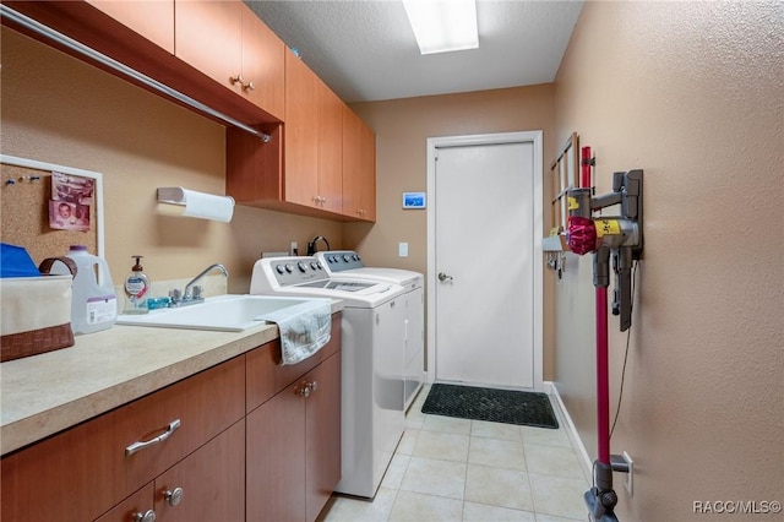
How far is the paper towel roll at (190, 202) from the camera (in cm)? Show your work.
Edge pixels: (156, 196), (234, 211)
Actual size ≈ 32.4 cm
Size in pixels = √((234 − 156)² + (211 − 196)²) = 79 px
Focal length ≈ 370 px
Depth = focal length × actual size ÷ size in pixels = 370 × 32.4 ÷ 79 = 151.7 cm
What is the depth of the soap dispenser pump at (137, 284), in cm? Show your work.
Edge pixels: (136, 255), (136, 313)
Actual size ≈ 20.7 cm
Size in pixels = 313 − 255 = 58 px
Depth = focal length × actual size ÷ size in pixels = 370 × 20.7 ÷ 58 = 132.1 cm
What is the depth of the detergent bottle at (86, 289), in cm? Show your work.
Edge pixels: (72, 245), (105, 329)
Actual size ≈ 25.4 cm
Size in pixels = √((105 − 72)² + (329 − 245)²) = 90 px
Depth = focal length × actual size ÷ size in pixels = 370 × 25.4 ÷ 90 = 104.4 cm
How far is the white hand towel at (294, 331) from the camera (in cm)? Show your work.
Edge pixels: (269, 322), (329, 299)
Actual size ≈ 22.0 cm
Size in pixels = √((329 − 269)² + (322 − 299)²) = 64 px
Depth = focal length × actual size ÷ size in pixels = 370 × 22.0 ÷ 64 = 127.2 cm
